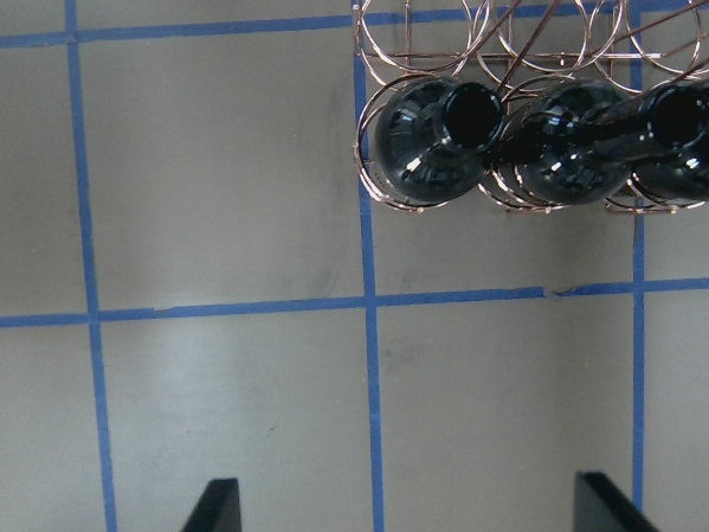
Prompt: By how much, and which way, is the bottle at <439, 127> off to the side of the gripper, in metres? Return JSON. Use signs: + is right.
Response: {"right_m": 0.019}

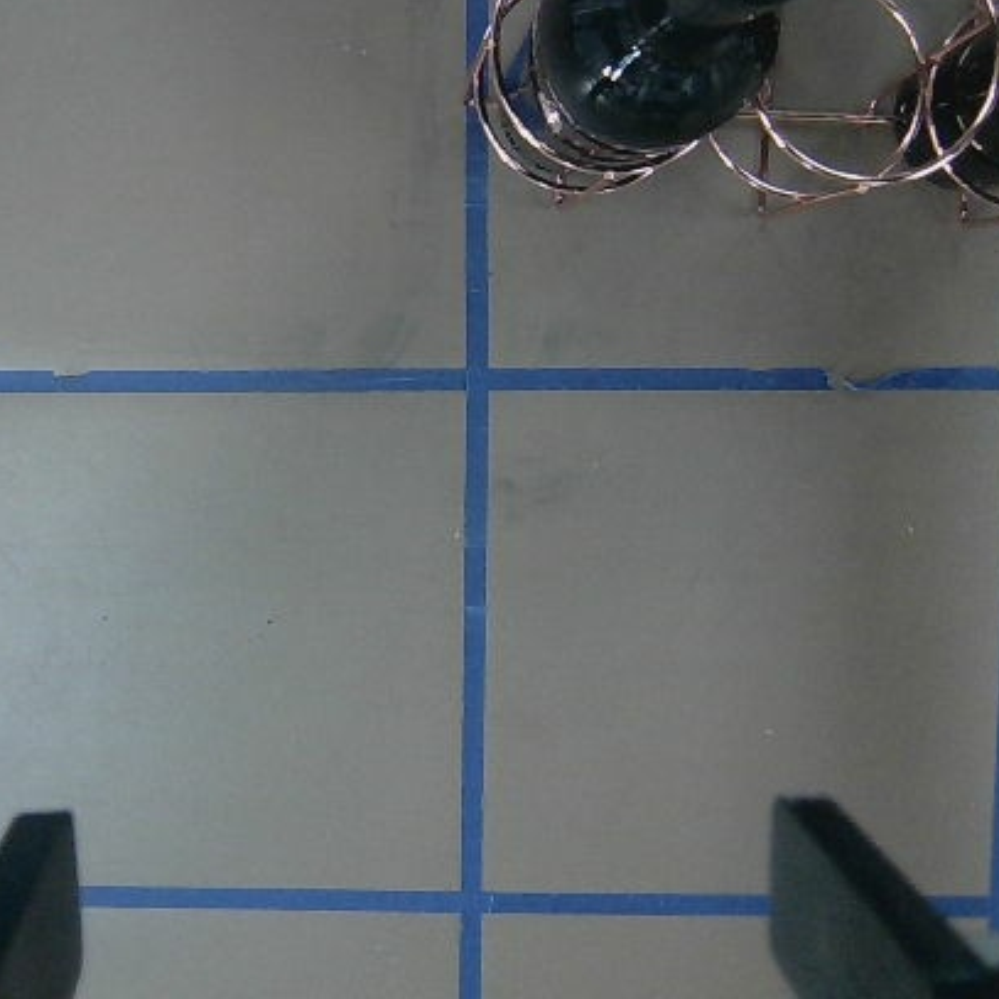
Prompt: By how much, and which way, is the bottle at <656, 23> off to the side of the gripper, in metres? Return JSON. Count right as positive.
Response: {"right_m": 0.076}

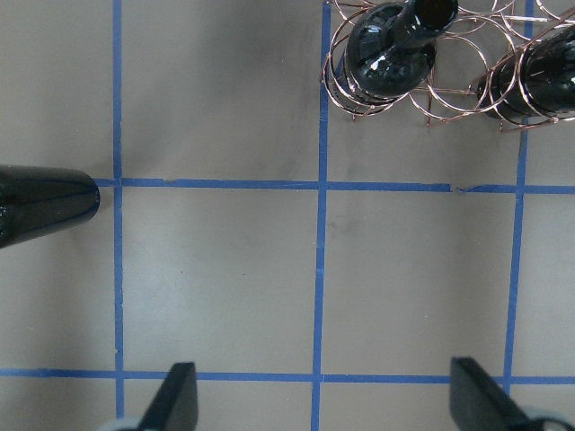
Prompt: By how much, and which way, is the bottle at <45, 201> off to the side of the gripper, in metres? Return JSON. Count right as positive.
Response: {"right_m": -0.231}

